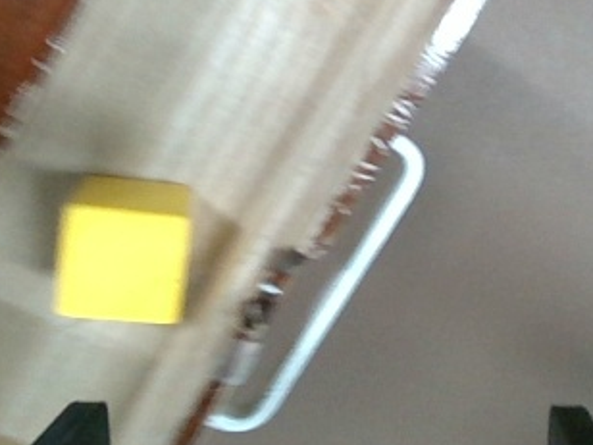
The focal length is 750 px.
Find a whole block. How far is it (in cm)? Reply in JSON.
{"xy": [124, 251], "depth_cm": 32.4}
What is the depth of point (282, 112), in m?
0.36
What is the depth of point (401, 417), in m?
0.55
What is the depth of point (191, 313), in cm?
36.6
